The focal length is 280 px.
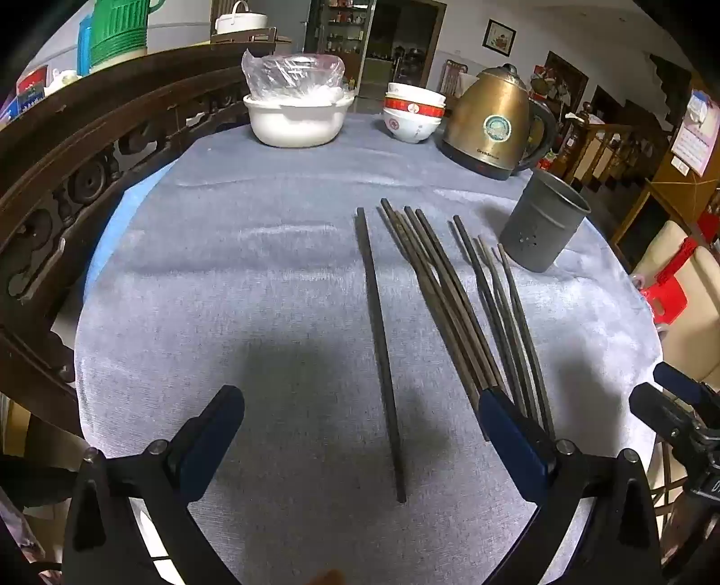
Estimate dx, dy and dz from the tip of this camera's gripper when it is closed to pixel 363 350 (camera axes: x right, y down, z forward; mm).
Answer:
(4, -7, 57)

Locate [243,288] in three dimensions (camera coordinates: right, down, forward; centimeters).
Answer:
(-8.9, -1.6, 20.2)

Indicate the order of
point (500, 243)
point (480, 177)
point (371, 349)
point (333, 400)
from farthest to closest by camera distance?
point (480, 177)
point (500, 243)
point (371, 349)
point (333, 400)

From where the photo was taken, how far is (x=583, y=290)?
0.275 m

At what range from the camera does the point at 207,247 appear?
0.222 meters

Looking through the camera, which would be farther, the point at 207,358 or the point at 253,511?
the point at 207,358

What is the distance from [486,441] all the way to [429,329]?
94 mm

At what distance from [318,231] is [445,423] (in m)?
0.197

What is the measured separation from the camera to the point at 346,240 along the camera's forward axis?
0.251 meters

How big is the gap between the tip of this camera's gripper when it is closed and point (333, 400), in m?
0.042

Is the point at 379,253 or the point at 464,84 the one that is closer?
the point at 379,253

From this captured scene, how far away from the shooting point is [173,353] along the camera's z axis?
0.160 metres

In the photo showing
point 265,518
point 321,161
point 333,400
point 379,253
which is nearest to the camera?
point 265,518

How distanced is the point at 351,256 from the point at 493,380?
0.509ft

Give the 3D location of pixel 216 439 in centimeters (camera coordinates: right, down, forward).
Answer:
(-4.8, 4.4, 7.6)

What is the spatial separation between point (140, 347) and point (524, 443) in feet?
0.754

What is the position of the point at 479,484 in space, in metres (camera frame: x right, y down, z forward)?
(0.078, 0.113, 0.140)

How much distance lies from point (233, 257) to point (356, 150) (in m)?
0.292

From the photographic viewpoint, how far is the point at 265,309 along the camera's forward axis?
19.4 cm

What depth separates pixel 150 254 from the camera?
0.208 m

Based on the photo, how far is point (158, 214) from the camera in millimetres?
243

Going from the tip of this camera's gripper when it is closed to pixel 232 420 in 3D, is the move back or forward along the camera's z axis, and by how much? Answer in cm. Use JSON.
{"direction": "back", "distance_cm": 4.0}

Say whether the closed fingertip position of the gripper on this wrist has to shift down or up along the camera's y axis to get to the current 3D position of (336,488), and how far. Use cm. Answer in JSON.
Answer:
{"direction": "down", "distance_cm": 6.6}

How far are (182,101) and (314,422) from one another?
1.815 ft

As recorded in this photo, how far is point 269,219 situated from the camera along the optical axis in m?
0.257

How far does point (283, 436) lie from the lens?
145mm

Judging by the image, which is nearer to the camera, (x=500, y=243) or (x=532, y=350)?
(x=532, y=350)
